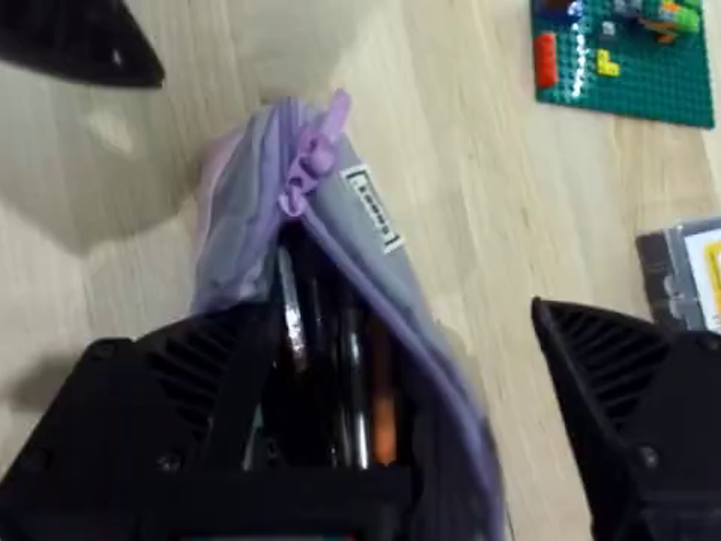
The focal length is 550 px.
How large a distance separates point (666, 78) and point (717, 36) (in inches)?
3.20

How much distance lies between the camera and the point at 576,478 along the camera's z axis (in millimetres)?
316

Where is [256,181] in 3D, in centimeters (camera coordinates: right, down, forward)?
(-3.7, -3.2, 20.0)

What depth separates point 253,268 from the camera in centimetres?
21.3

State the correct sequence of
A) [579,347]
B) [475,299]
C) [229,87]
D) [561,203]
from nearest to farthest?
[579,347]
[229,87]
[475,299]
[561,203]

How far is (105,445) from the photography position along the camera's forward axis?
0.367ft

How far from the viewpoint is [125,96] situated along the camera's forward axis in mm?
264

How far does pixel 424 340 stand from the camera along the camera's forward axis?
210mm

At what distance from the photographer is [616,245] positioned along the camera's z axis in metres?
0.35

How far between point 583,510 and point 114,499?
0.966 feet

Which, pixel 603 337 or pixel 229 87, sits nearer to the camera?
pixel 603 337

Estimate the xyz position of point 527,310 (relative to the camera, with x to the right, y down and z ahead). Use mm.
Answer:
(100, 24, 320)

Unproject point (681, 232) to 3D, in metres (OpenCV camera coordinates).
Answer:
(0.197, -0.024, 0.324)

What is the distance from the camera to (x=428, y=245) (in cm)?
30.4

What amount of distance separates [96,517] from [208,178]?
18.5 cm

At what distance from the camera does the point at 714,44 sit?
40.7 cm

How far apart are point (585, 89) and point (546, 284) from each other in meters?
0.14

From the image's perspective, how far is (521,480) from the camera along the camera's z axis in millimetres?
304

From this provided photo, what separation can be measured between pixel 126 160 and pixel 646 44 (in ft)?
1.15

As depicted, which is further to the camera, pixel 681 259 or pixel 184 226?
pixel 681 259

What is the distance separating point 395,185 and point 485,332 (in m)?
0.10

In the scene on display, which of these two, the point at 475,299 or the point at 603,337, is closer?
the point at 603,337

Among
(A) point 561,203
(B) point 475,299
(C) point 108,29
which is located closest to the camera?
(C) point 108,29
